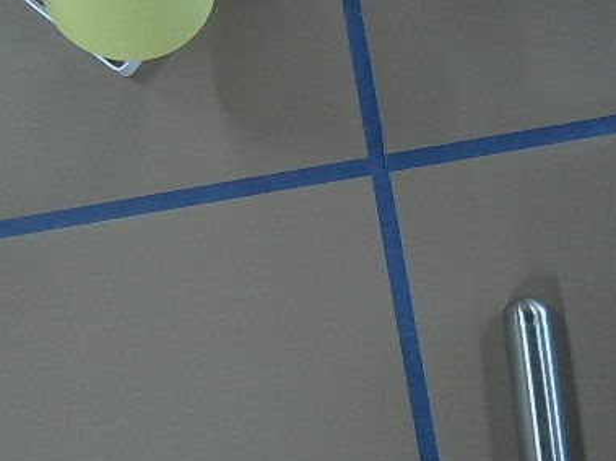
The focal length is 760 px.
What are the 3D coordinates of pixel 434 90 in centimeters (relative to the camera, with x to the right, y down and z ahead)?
(6.9, -7.6, 40.5)

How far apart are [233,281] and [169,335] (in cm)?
4.5

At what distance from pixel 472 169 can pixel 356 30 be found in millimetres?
99

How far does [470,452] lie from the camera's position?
0.399m

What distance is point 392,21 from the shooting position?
408mm

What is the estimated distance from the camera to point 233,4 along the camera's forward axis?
16.32 inches

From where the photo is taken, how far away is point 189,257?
1.355 feet

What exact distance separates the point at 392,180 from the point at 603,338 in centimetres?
13.9

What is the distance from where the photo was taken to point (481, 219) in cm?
40.1

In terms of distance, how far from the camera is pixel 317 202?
408 mm

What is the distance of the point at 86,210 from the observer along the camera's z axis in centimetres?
41.8

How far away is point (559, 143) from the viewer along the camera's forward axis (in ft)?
1.310

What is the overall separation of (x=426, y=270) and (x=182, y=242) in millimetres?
132

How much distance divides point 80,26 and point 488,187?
0.717ft

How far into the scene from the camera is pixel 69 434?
0.416 m

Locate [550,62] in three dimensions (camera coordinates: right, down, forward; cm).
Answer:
(13.0, -9.1, 40.1)

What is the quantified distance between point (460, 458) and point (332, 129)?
0.188 meters

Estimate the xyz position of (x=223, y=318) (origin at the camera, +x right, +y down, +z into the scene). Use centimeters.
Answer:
(-4.5, 4.8, 41.1)
